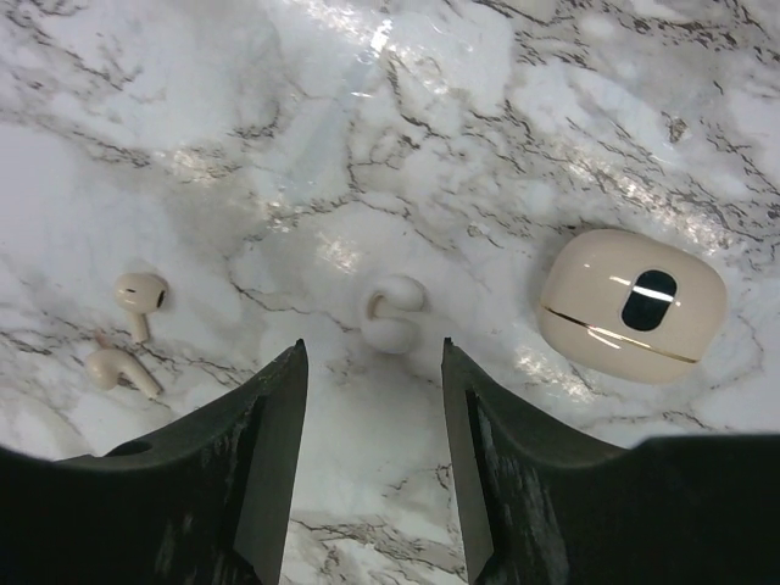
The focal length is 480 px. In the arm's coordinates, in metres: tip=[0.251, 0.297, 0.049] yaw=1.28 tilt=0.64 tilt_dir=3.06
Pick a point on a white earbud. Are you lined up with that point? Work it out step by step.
White earbud: pixel (388, 334)
Going straight down, the gripper lands at: (390, 325)
Error right in the image ~ -0.001 m
Error up in the image ~ -0.003 m
Image right, in the arm's axes = (cos(yaw), sin(yaw)) = (cos(1.28), sin(1.28)) = (0.287, 0.958)
Image up, in the arm's axes = (-sin(yaw), cos(yaw)) = (-0.958, 0.287)
Move = error right * image right + error up * image up = -0.001 * (0.287, 0.958) + (-0.003) * (-0.958, 0.287) = (0.003, -0.002) m
New position = tip + move = (0.251, 0.297) + (0.003, -0.002) = (0.254, 0.295) m
Length of the move = sqrt(0.003**2 + (-0.002)**2) = 0.004 m
Lined up (within 0.02 m)? 0.004 < 0.02, so yes
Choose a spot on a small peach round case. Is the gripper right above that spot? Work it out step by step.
Small peach round case: pixel (631, 307)
Going straight down, the gripper lands at: (390, 325)
Error right in the image ~ 0.077 m
Error up in the image ~ 0.016 m
Image right, in the arm's axes = (cos(yaw), sin(yaw)) = (cos(1.28), sin(1.28)) = (0.287, 0.958)
Image up, in the arm's axes = (-sin(yaw), cos(yaw)) = (-0.958, 0.287)
Move = error right * image right + error up * image up = 0.077 * (0.287, 0.958) + 0.016 * (-0.958, 0.287) = (0.007, 0.078) m
New position = tip + move = (0.251, 0.297) + (0.007, 0.078) = (0.258, 0.375) m
Length of the move = sqrt(0.007**2 + 0.078**2) = 0.078 m
Lined up (within 0.02 m)? 0.078 >= 0.02, so no
